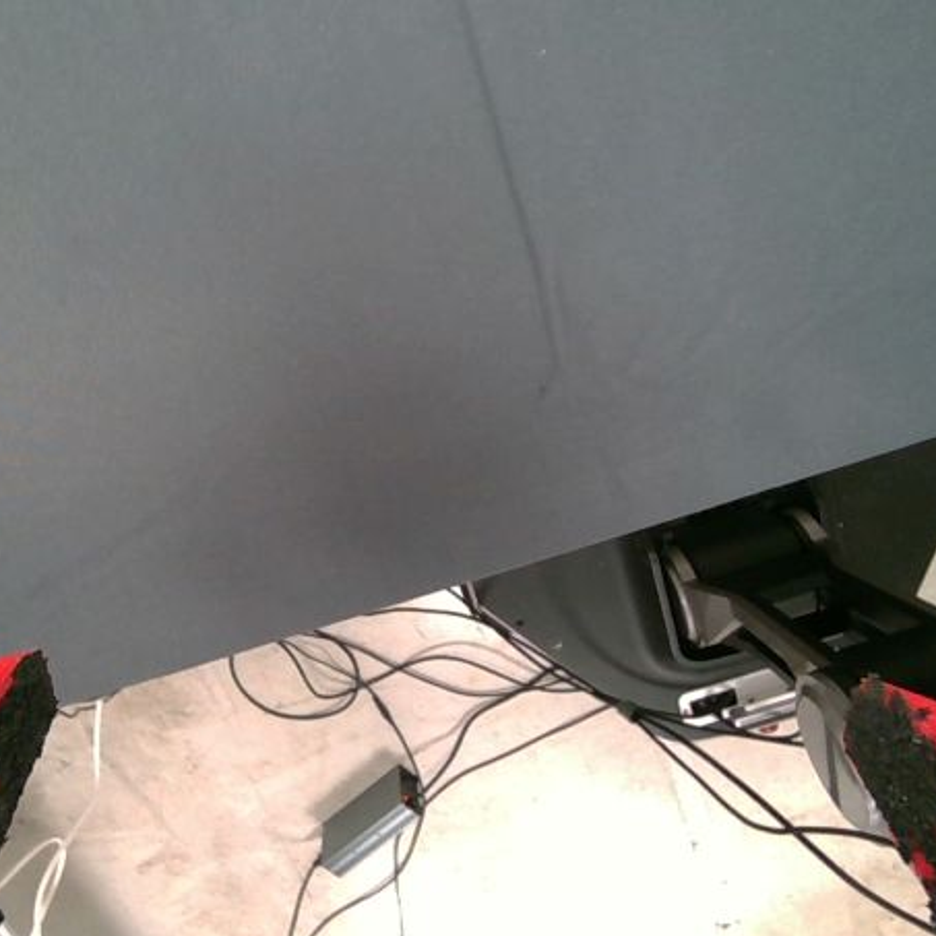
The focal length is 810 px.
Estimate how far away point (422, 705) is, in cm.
157.2
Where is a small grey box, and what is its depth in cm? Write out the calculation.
Pixel: (389, 804)
Edge pixels: (352, 799), (385, 841)
Span in pixels = √((385 - 352)² + (841 - 799)²) = 53 px
True span ≈ 10.7 cm
Depth = focal length × true span / span in pixels = 810 × 10.7 / 53 = 163.5 cm
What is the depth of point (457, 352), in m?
0.285
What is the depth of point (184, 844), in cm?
174.1
